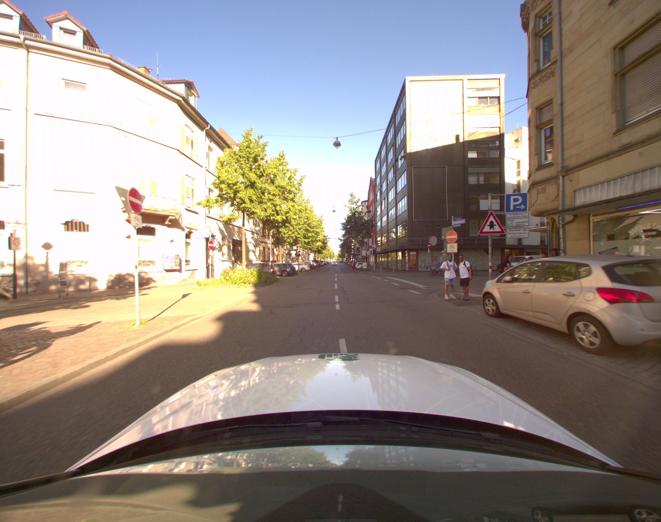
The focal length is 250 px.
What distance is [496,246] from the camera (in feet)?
95.7

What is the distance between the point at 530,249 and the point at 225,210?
121 feet

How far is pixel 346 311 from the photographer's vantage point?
24.4 ft

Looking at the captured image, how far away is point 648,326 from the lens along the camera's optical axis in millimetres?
3557

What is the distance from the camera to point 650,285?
12.1ft

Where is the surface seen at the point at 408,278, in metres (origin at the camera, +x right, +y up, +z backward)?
(6.09, -1.56, -20.57)

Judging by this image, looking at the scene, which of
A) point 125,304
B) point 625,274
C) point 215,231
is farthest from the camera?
point 215,231

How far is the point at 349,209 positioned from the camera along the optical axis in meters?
41.3

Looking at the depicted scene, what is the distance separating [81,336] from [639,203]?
14.0 metres

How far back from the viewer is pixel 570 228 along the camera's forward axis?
8902mm

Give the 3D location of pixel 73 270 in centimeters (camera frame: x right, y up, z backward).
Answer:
(-1479, -63, -1396)

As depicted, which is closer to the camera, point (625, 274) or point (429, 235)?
point (625, 274)

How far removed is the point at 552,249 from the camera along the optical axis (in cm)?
1016

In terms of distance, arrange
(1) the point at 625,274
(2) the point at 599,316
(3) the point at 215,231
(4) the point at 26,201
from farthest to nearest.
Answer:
1. (3) the point at 215,231
2. (4) the point at 26,201
3. (1) the point at 625,274
4. (2) the point at 599,316

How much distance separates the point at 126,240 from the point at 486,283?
62.3 ft

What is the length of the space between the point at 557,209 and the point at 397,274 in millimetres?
16572

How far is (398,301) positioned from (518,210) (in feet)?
15.8

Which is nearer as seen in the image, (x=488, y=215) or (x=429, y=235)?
(x=488, y=215)

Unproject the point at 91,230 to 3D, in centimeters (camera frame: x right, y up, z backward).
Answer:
(-1394, 164, -1417)

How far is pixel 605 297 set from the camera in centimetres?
392

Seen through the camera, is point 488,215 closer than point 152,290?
Yes

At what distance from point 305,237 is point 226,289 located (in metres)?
30.9

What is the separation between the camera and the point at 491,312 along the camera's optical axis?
6.71 meters
